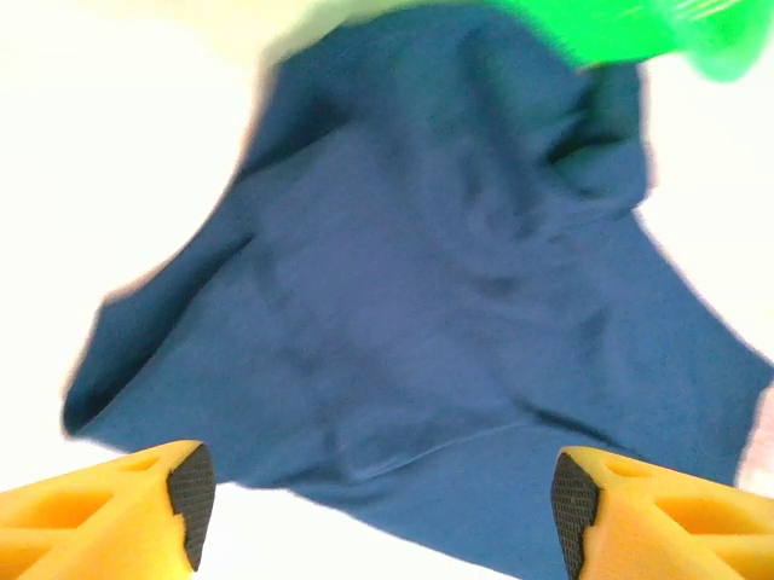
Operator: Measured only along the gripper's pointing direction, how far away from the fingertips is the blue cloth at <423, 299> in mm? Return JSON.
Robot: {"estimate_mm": 170}
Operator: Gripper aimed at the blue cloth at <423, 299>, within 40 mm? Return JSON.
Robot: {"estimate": false}
